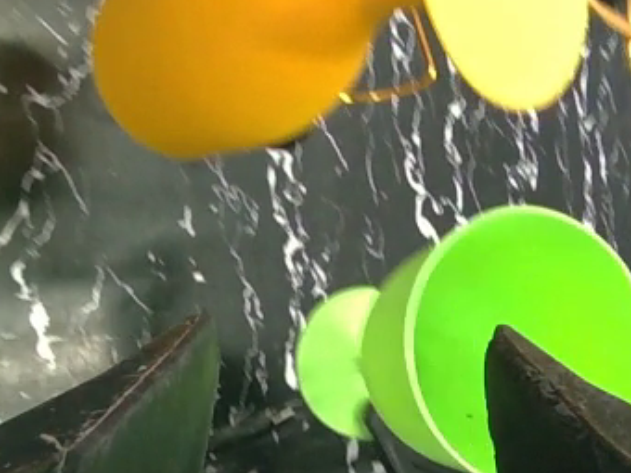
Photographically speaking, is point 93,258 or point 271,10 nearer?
point 271,10

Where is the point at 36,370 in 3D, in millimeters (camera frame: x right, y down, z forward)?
(-144, 69, 382)

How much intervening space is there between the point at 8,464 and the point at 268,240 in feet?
1.324

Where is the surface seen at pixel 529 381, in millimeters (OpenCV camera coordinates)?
(31, 21, 104)

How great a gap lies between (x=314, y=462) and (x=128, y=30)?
13.50 inches

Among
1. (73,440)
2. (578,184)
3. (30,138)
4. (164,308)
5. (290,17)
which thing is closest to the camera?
(73,440)

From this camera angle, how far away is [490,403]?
13.3 cm

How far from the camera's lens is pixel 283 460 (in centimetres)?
49.0

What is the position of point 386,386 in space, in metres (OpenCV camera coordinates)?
(0.023, 0.048, 0.232)

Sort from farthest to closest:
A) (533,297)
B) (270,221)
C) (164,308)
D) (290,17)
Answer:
(270,221)
(164,308)
(533,297)
(290,17)

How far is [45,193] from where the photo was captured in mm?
383

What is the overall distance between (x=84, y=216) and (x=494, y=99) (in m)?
0.277

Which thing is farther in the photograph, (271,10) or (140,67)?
(140,67)

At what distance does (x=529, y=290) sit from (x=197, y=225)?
239 millimetres

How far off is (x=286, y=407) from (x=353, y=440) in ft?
0.236

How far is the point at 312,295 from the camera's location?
50.4 centimetres

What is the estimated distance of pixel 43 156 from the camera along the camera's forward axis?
1.253 feet

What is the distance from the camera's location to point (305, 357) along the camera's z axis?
1.180 feet

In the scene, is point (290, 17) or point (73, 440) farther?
point (290, 17)

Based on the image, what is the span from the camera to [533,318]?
0.263m

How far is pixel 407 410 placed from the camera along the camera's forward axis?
22.0cm

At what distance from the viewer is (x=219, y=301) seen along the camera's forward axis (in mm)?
455

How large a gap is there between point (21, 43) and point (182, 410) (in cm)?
31.0
